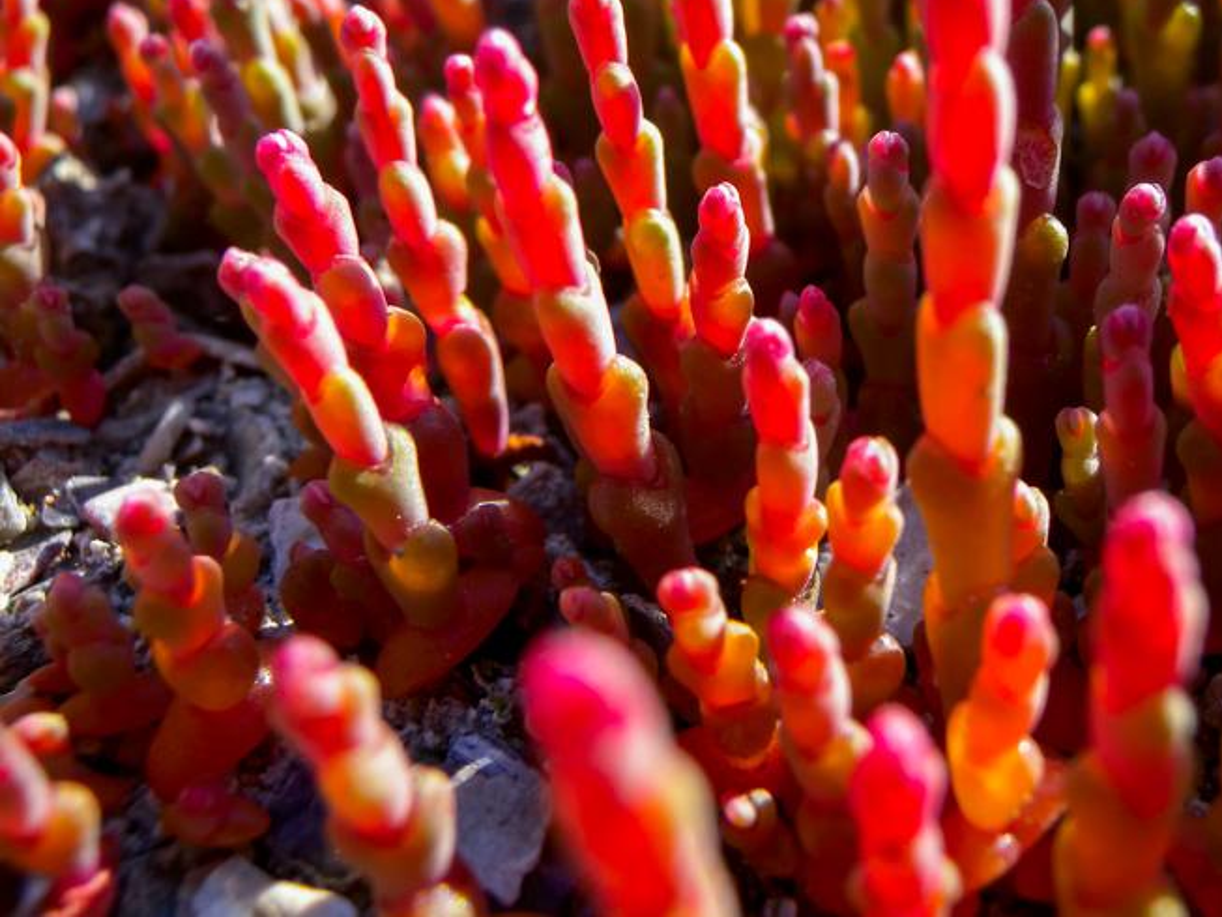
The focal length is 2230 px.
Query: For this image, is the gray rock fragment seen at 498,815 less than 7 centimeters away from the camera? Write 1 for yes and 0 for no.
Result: 0
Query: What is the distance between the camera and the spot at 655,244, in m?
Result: 0.152 meters.
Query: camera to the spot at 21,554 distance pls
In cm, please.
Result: 17.1 centimeters.
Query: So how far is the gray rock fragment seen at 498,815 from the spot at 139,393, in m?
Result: 0.063 meters.
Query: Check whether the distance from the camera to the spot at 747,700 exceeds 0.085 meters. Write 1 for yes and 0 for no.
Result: 1
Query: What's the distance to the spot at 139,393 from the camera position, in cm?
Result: 19.0 centimeters.
